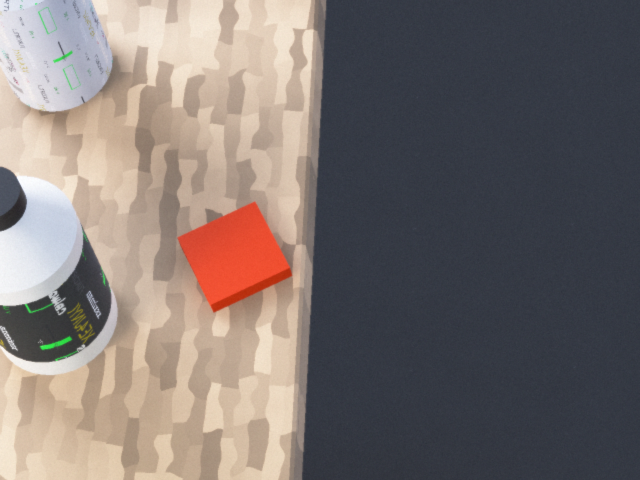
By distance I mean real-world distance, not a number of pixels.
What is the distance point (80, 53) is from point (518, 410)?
0.886 m

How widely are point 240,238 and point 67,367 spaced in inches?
4.51

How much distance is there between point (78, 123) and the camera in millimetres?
1207

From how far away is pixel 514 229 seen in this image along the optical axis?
2054 millimetres

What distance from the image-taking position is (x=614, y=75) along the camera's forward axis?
2.123 metres

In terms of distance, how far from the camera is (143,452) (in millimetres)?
1102

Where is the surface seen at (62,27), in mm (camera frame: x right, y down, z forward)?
(-138, -114, 1147)

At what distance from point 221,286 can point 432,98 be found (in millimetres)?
1032

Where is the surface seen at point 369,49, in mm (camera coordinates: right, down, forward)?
(50, -194, 2177)

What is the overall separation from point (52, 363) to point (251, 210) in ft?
0.442

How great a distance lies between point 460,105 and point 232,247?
1013 millimetres

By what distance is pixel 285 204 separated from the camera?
45.80 inches

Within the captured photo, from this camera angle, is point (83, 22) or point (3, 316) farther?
point (83, 22)

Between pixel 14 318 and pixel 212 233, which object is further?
pixel 212 233

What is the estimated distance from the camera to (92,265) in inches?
43.00

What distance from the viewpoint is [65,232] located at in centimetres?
105.7

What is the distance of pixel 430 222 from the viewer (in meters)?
2.070

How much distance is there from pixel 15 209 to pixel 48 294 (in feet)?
0.179

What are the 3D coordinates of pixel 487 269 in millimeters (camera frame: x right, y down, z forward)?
(159, 28, 2036)

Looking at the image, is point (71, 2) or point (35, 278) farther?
point (71, 2)

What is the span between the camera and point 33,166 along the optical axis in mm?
1197
